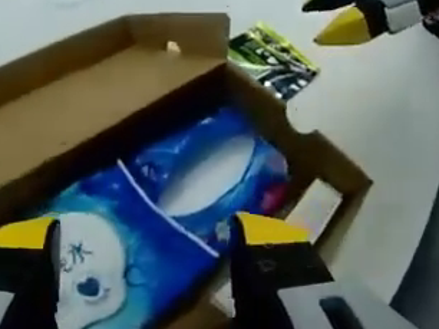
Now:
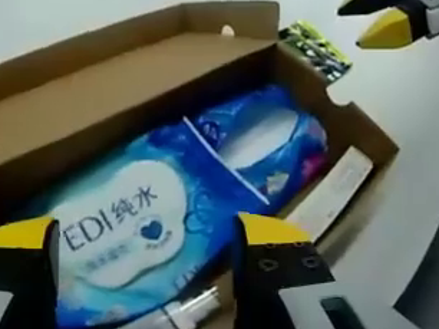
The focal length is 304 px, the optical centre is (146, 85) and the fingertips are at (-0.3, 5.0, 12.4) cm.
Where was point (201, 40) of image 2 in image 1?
[145, 59]
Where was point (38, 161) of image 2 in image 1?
out of view
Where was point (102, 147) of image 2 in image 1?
[33, 194]
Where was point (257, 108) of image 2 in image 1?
[206, 139]
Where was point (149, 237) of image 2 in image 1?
[87, 294]
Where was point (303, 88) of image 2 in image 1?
[259, 112]
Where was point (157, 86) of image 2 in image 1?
[97, 119]
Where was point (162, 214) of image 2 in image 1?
[98, 271]
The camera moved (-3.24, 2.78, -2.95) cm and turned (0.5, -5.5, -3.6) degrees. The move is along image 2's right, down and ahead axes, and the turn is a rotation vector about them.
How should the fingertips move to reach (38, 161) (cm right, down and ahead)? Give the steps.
In image 1: out of view, so can't triangulate
Estimated depth ≈ 19.2 cm
Right of the camera ≈ -7.3 cm
Down from the camera ≈ 5.1 cm
Offset = (right, down, depth) - fingertips = (-7.3, 5.1, 19.2) - (-0.3, 5.0, 12.4) = (-7.0, 0.1, 6.8) cm
Between the fingers? no
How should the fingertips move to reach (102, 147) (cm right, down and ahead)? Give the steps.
In image 1: (33, 194)
Lens distortion: too large to triangulate
Estimated depth ≈ 21.8 cm
Right of the camera = (x - centre x) · depth / focal length = (102 - 146) · 21.8 / 304 = -3.2 cm
Down from the camera = (y - centre y) · depth / focal length = (147 - 85) · 21.8 / 304 = 4.4 cm
Offset = (right, down, depth) - fingertips = (-3.2, 4.4, 21.8) - (-0.3, 5.0, 12.4) = (-2.9, -0.6, 9.4) cm
Between the fingers? no
